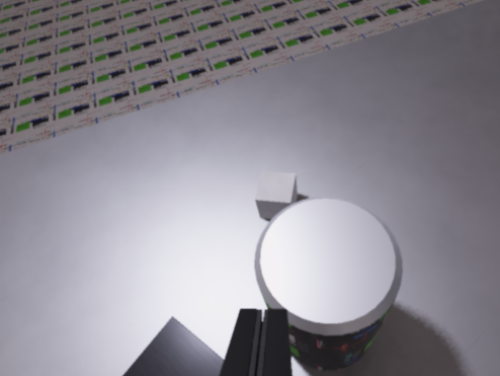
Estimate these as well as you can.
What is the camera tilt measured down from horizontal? 53°
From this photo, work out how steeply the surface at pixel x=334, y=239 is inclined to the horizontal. 0°
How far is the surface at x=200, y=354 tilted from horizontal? 0°
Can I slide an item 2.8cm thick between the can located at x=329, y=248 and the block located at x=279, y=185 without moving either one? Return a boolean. True
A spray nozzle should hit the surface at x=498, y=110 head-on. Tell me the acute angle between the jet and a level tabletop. 90°
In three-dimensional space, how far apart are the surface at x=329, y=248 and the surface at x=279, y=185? 13.0cm
